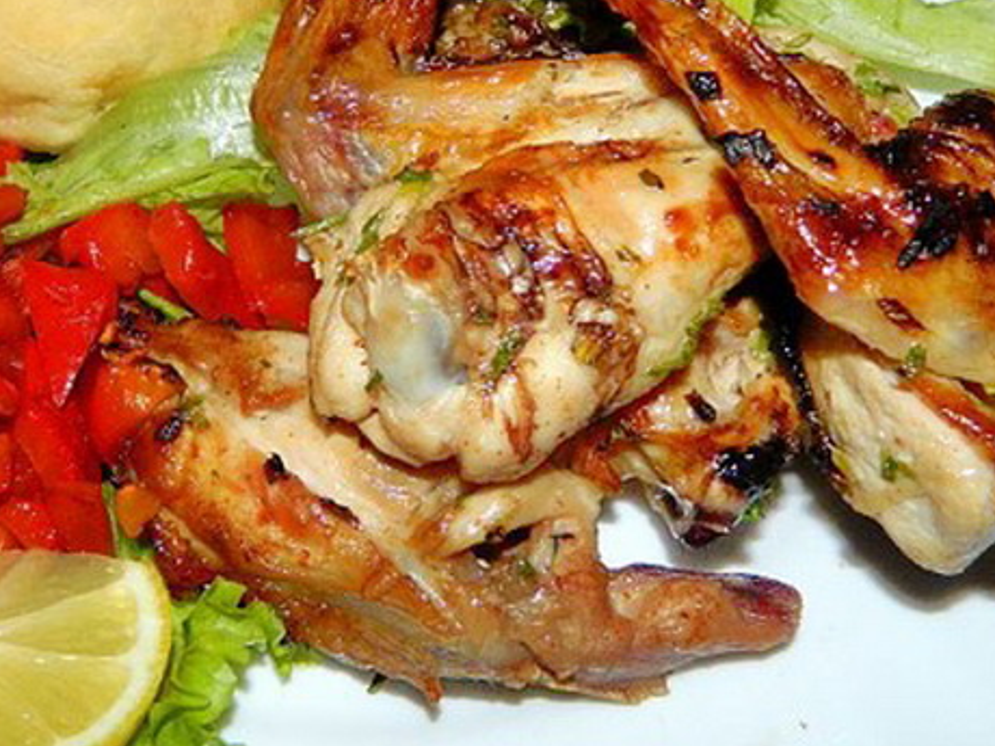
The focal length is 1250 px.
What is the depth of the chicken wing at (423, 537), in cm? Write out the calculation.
Edges: (146, 337), (780, 647)
True size ≈ 9.8 cm
Size in the image = √((780 − 146)² + (647 − 337)²) = 706 px
Distance from the camera = focal length × true size ÷ size in the image = 1250 × 9.8 ÷ 706 = 17.4 cm
